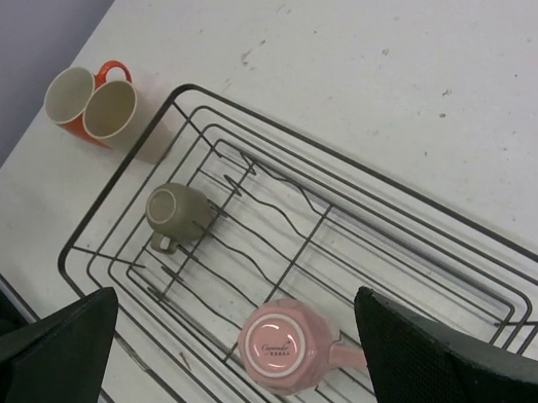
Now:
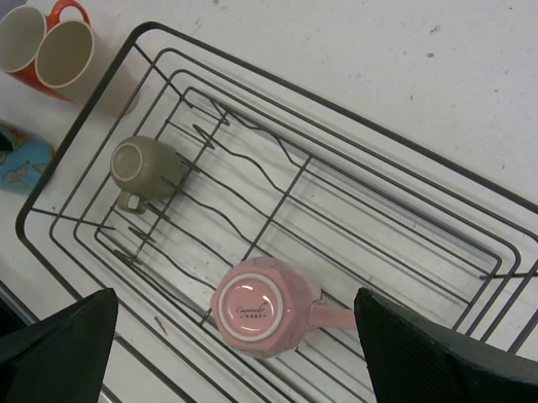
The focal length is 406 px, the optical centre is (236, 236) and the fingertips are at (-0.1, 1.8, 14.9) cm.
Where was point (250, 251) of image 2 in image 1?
[273, 292]
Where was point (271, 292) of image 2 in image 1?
[295, 331]
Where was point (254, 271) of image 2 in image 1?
[279, 312]
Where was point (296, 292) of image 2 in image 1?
[317, 332]
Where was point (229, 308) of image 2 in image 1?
[255, 346]
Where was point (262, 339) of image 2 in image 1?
[286, 376]
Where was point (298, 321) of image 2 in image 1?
[319, 360]
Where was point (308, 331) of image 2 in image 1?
[327, 370]
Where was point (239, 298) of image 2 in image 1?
[264, 336]
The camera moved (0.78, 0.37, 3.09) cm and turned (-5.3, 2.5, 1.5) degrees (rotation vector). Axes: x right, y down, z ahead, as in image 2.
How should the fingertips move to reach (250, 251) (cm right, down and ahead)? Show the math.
Match in image 1: (273, 292)
Lens distortion: small
Corrected for the turn = (273, 292) rotated by (5.3, -2.5, -1.5) degrees = (256, 253)
Disparity in x = 256 - 250 = 6 px, too small to triangulate
Depth ~ 41.8 cm
Right of the camera = (x - centre x) * depth / focal length = (250 - 236) * 41.8 / 406 = 1.4 cm
Down from the camera = (y - centre y) * depth / focal length = (251 - 236) * 41.8 / 406 = 1.5 cm
Offset = (right, down, depth) - fingertips = (1.4, 1.5, 41.8) - (-0.1, 1.8, 14.9) = (1.5, -0.3, 26.9) cm
Between the fingers? no
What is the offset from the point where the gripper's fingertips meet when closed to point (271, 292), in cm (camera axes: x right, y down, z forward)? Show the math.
Match in image 1: (295, 331)
Lens distortion: small
Corrected for the turn = (295, 331) rotated by (5.3, -2.5, -1.5) degrees = (278, 290)
Disparity in x = 278 - 271 = 7 px, too small to triangulate
Depth ~ 27.8 cm
Right of the camera = (x - centre x) * depth / focal length = (271 - 236) * 27.8 / 406 = 2.4 cm
Down from the camera = (y - centre y) * depth / focal length = (292 - 236) * 27.8 / 406 = 3.8 cm
Offset = (right, down, depth) - fingertips = (2.4, 3.8, 27.8) - (-0.1, 1.8, 14.9) = (2.5, 2.0, 12.9) cm
Between the fingers? no
